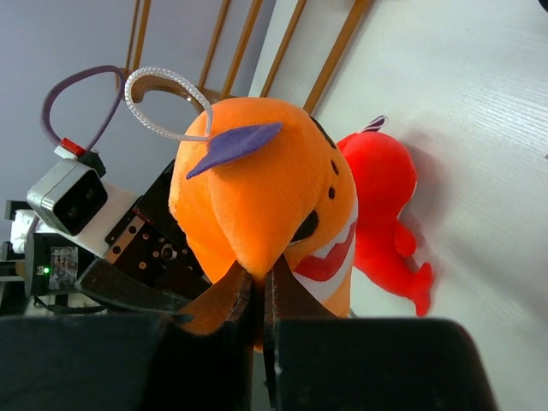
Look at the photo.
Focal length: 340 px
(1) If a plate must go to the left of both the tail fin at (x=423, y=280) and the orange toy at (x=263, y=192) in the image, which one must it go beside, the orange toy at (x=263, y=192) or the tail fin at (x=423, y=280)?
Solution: the orange toy
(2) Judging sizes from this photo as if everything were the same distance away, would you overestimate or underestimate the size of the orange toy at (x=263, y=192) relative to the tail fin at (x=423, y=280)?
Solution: overestimate
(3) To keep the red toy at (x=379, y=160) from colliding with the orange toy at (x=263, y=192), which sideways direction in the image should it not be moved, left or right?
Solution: left
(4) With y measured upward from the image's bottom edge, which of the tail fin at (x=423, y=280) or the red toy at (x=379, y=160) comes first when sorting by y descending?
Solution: the red toy
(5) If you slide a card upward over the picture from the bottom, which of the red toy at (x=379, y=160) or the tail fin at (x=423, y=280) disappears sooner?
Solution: the tail fin
